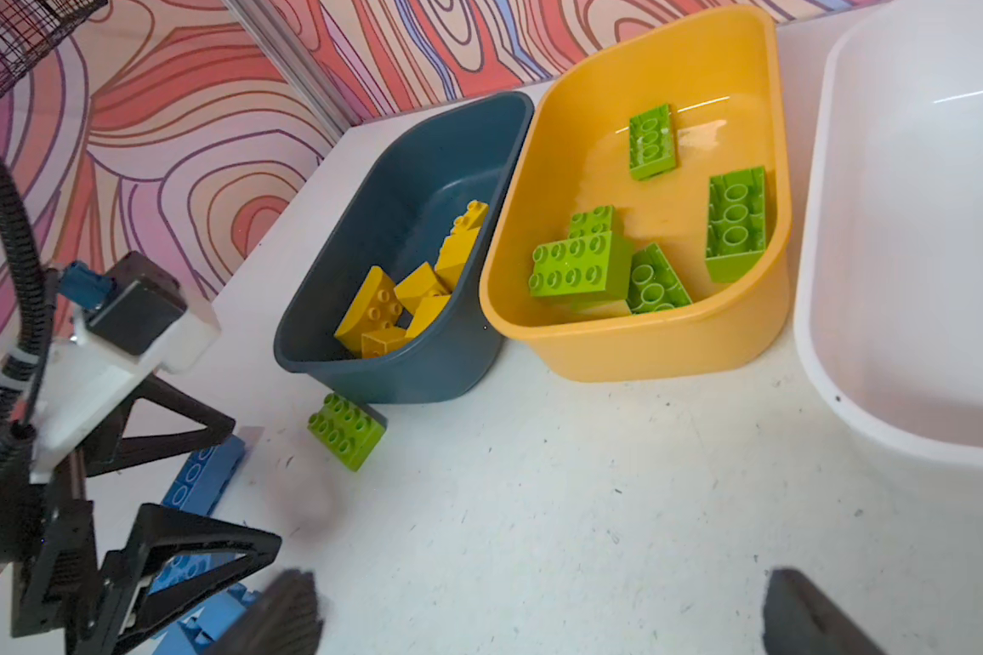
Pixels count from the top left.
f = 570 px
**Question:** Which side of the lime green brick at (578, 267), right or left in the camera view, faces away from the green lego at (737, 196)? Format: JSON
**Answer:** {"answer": "left"}

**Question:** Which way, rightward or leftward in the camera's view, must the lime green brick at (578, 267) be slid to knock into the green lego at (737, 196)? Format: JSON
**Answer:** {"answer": "rightward"}

